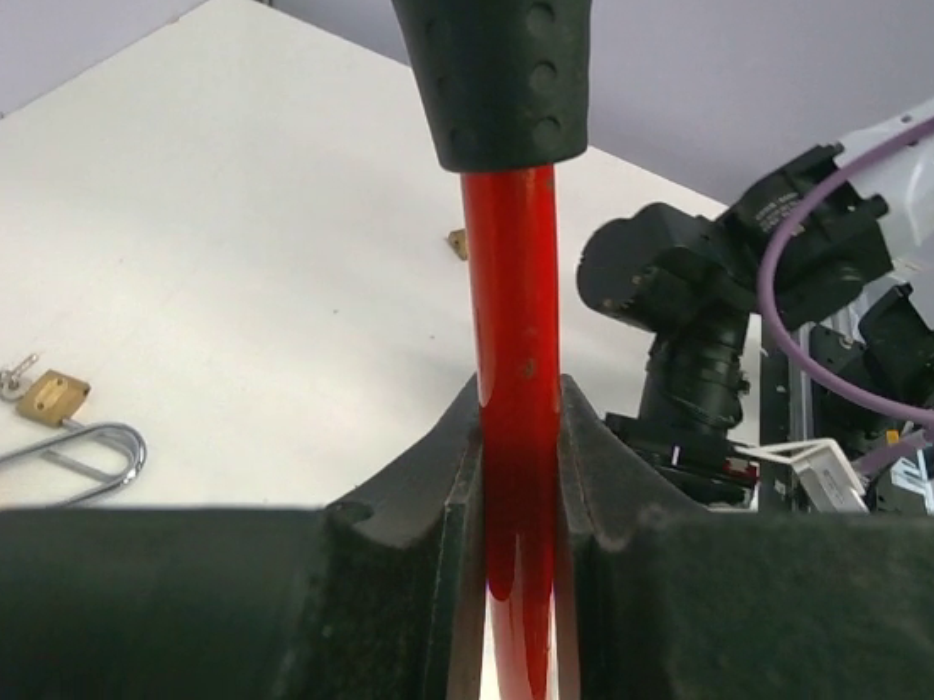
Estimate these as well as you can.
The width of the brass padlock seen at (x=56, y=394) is 29 mm.
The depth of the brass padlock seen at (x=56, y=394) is 403 mm.
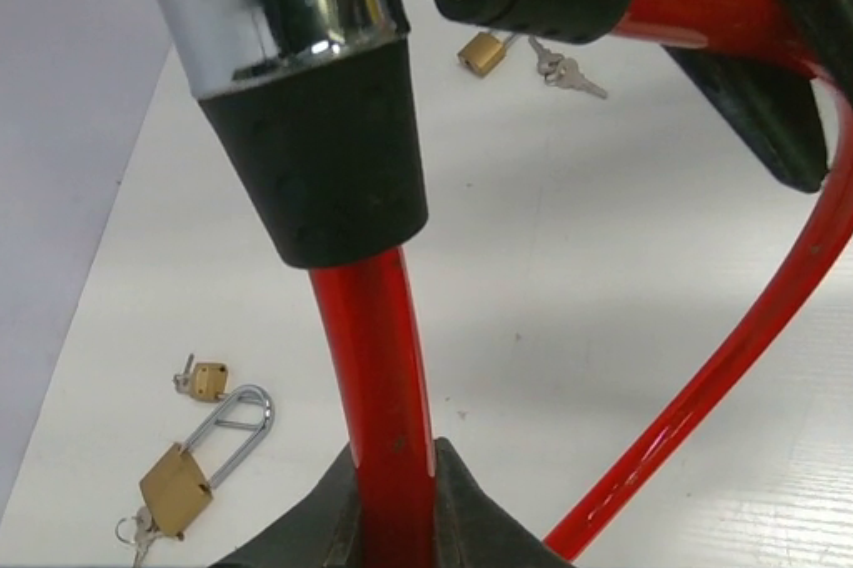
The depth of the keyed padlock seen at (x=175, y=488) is 483 mm.
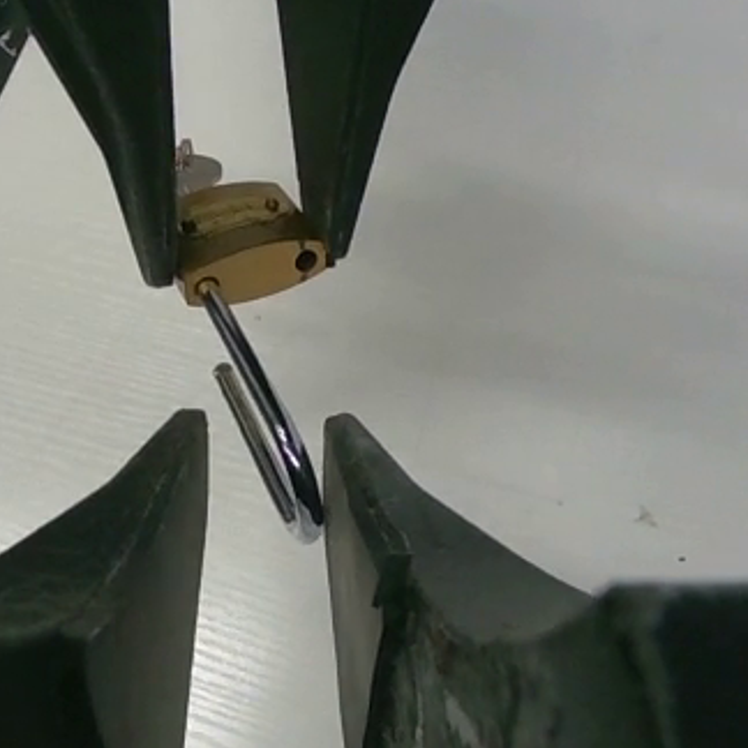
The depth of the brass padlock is 176 mm.
